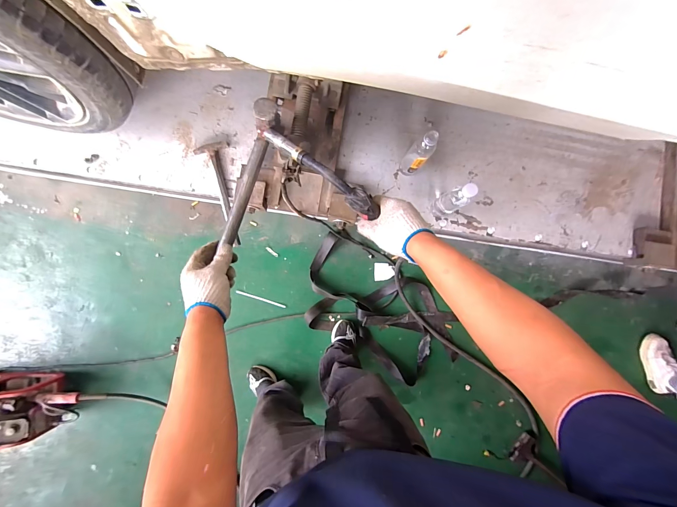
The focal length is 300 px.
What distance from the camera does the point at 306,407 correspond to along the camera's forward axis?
1.285m

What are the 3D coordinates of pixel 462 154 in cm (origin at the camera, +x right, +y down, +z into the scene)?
(37.4, -30.0, 92.4)

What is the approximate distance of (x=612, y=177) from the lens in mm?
954

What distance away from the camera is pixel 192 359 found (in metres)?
0.412

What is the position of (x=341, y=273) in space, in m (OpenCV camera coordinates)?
(0.011, 0.092, 1.413)

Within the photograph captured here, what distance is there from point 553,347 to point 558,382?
3.6 centimetres

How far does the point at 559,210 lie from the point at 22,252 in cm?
211.1

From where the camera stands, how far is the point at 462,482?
271 millimetres

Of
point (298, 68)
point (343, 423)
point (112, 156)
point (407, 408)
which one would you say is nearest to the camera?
point (298, 68)

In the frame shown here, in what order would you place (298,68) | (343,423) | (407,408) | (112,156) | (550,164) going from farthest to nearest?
(407,408) > (550,164) > (112,156) > (343,423) > (298,68)

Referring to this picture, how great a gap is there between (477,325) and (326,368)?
0.882m

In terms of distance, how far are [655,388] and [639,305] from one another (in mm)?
376

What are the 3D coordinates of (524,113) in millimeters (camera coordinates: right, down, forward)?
(265, -200, 438)

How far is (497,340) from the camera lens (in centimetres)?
38.0

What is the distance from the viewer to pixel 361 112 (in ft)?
2.982

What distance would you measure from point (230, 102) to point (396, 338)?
3.683ft

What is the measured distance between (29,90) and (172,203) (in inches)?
31.65

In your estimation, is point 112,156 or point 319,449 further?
point 112,156

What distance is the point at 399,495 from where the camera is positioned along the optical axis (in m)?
0.267

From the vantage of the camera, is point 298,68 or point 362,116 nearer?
point 298,68

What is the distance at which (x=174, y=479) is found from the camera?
0.326 m

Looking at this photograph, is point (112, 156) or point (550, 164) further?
point (550, 164)

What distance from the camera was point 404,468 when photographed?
31.4 centimetres
